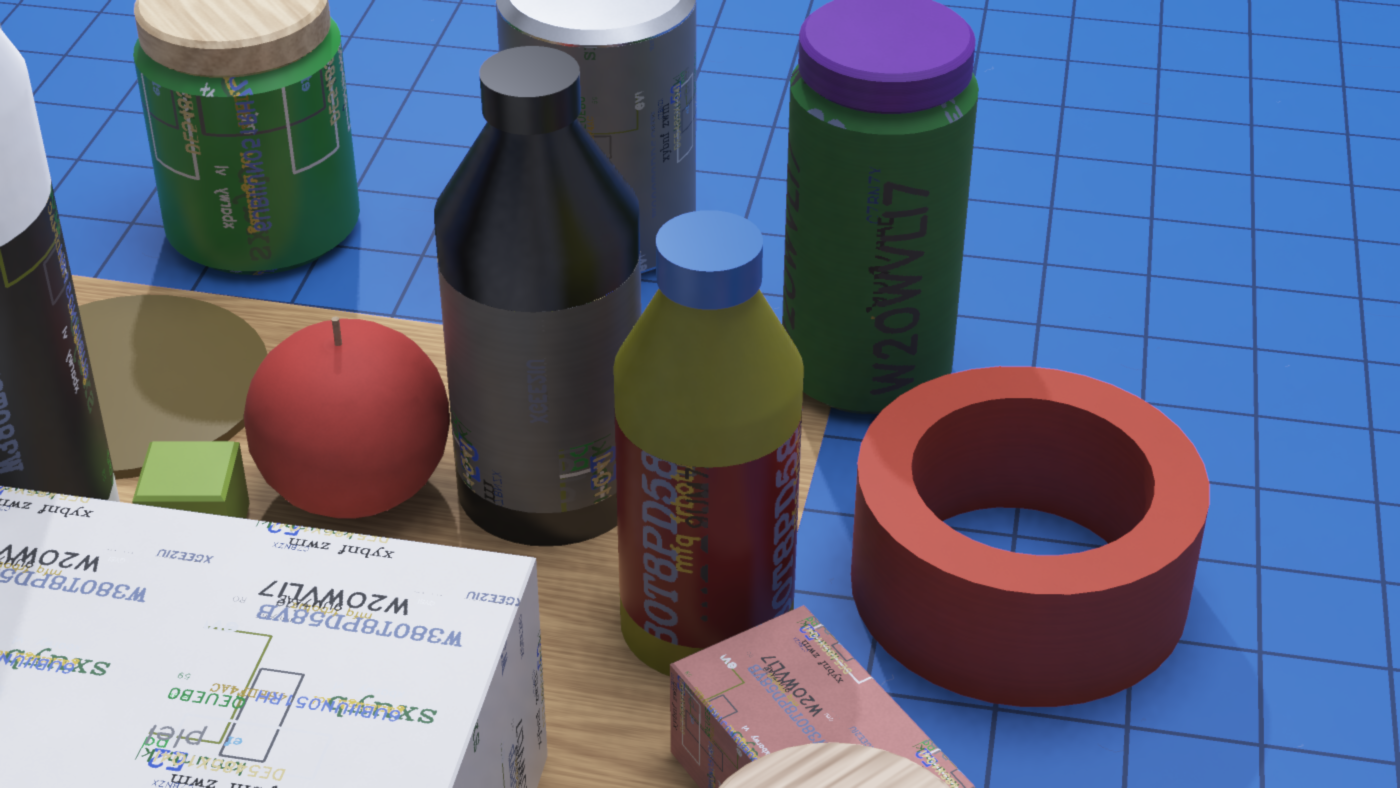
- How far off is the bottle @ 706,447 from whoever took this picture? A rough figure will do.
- 63 cm
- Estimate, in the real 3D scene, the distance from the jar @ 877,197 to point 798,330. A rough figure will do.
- 7 cm
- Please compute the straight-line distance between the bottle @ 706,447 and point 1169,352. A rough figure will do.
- 26 cm
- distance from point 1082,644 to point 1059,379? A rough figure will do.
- 10 cm
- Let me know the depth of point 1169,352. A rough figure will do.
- 82 cm
